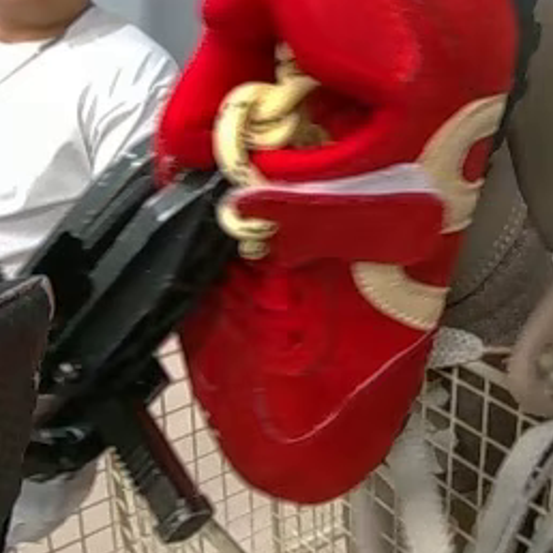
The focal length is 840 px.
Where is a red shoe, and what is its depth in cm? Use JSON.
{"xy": [384, 1], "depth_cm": 15.1}
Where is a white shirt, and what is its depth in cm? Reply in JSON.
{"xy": [22, 151], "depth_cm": 95.0}
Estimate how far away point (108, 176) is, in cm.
21.2
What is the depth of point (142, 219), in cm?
19.0
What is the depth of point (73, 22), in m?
0.978
